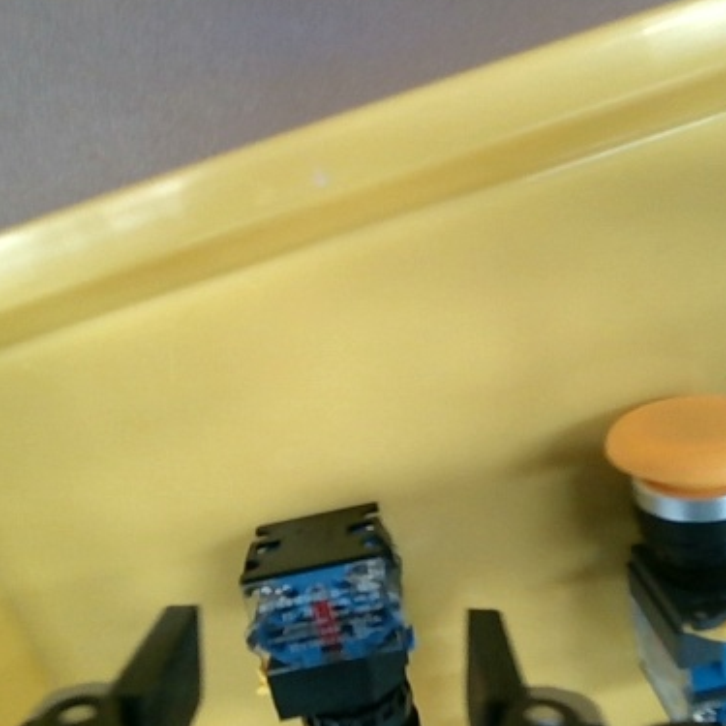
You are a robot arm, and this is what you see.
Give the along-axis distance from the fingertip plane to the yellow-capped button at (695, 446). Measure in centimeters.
Approximately 1 centimeter.

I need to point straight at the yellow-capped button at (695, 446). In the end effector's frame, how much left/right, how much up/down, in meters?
It's 0.08 meters right and 0.04 meters up.

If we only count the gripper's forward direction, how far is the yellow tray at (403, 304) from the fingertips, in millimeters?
Approximately 25 millimeters.

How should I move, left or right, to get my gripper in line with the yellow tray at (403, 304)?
Right.

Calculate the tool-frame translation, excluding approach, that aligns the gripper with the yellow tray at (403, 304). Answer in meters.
Move the gripper 0.01 meters right and 0.07 meters up.

